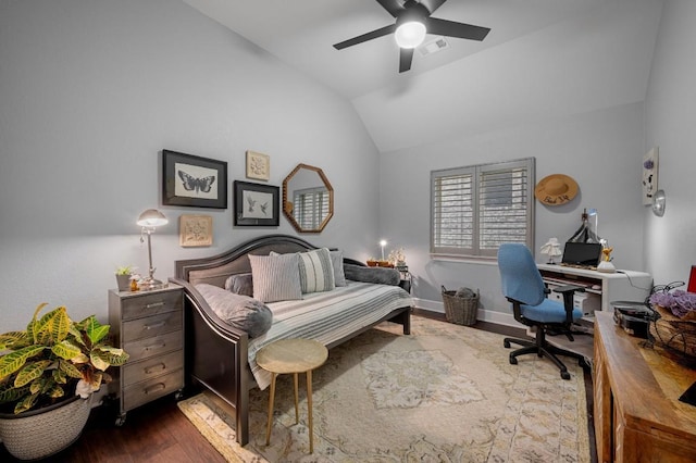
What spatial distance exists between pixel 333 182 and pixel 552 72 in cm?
276

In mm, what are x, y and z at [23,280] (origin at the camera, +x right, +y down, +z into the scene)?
(-1977, 301, 1733)

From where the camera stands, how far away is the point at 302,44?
9.74 feet

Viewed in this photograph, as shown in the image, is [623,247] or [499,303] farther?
[499,303]

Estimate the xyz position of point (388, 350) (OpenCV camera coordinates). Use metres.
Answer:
(0.41, 1.20, 2.87)

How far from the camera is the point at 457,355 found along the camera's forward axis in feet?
9.06

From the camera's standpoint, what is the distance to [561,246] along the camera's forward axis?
10.9ft

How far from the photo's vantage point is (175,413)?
6.31 ft

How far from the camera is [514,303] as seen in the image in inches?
101

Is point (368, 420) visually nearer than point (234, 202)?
Yes

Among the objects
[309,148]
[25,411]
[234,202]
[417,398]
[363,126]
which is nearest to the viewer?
[25,411]

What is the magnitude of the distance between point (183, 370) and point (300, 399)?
2.87 ft

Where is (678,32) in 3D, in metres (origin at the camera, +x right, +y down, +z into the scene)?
(2.34, -1.41, 2.02)

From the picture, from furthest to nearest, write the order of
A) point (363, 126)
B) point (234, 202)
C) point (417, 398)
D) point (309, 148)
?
point (363, 126), point (309, 148), point (234, 202), point (417, 398)

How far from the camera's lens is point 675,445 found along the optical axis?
2.41 ft

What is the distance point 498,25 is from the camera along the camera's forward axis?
2652 millimetres

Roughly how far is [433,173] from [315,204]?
73.8 inches

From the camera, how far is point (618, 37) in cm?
260

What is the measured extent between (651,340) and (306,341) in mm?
1745

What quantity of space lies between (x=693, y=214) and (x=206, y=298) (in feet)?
10.6

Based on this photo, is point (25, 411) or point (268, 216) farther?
point (268, 216)

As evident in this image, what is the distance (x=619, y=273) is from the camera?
255cm

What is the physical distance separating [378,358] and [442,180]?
2726mm
